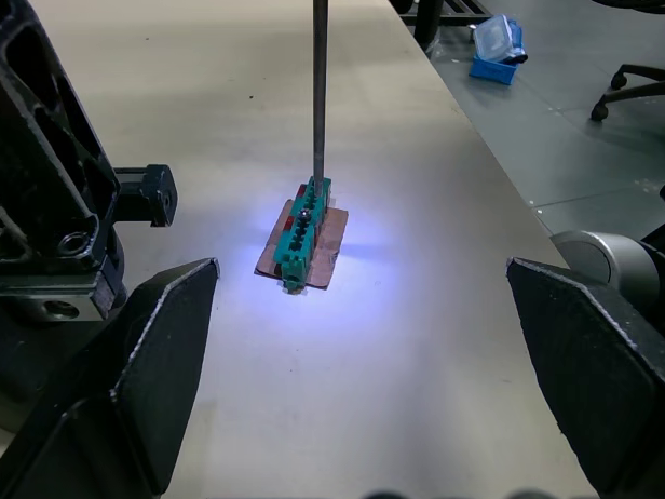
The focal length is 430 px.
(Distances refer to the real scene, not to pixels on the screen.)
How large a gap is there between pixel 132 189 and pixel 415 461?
0.099 m

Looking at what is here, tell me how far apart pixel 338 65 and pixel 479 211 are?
0.473 feet

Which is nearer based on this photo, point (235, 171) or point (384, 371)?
point (384, 371)

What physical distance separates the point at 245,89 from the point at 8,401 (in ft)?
0.661

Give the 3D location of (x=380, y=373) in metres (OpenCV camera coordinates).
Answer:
(0.015, 0.038, 0.131)

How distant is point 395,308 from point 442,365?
2.5 cm

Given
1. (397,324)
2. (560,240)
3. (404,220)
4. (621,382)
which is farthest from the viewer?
(560,240)

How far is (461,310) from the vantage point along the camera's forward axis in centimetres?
14.7

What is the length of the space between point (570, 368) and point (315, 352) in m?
0.077

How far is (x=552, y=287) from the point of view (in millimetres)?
81

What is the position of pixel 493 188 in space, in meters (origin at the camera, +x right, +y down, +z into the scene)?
(0.073, -0.028, 0.193)

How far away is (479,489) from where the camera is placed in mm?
111

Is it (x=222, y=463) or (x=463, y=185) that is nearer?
(x=222, y=463)

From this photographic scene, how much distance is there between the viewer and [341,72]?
0.857ft

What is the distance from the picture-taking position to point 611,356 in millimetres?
65

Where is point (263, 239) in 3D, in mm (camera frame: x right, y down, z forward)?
(-27, -4, 167)

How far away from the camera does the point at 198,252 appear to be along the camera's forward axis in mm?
160

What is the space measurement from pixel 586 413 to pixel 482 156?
0.526ft

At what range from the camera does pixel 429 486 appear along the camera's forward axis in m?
0.111

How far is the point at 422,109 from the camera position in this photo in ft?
0.780

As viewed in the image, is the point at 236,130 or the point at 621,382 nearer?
the point at 621,382

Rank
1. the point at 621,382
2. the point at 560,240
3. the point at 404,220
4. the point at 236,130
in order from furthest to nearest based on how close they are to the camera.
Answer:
the point at 560,240, the point at 236,130, the point at 404,220, the point at 621,382

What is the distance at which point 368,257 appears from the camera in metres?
0.163
